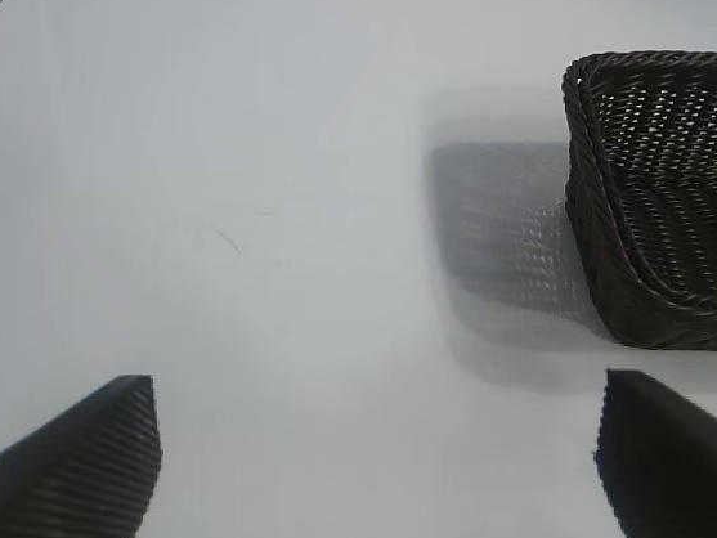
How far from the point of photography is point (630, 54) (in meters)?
0.418

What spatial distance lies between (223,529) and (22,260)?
0.708ft

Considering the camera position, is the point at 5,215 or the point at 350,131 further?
the point at 350,131

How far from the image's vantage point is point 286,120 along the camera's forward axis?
51.5cm

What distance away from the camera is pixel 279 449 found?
1.176ft

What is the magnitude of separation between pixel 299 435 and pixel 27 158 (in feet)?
0.936

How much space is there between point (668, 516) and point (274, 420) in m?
0.289

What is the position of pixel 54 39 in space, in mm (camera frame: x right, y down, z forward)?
(-249, -189, 560)

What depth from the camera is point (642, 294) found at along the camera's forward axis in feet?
1.109

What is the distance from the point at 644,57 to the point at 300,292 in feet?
0.869

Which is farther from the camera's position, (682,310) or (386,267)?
(386,267)

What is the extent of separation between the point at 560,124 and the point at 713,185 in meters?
0.122

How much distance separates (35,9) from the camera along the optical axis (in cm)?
58.2

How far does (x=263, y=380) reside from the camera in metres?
0.383

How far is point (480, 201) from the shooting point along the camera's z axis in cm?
47.4

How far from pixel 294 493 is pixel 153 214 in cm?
21.4

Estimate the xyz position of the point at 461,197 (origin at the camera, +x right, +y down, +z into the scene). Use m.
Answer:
(0.074, -0.051, 0.475)

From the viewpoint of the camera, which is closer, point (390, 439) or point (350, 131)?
point (390, 439)

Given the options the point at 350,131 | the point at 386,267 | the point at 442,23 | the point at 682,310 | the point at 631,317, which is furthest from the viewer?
the point at 442,23

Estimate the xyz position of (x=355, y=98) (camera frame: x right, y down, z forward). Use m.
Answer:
(-0.002, -0.137, 0.533)

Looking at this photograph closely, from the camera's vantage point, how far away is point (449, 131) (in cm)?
51.6

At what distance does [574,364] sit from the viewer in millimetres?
398

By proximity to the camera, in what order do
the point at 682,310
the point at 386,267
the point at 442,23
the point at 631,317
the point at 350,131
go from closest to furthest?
the point at 682,310
the point at 631,317
the point at 386,267
the point at 350,131
the point at 442,23
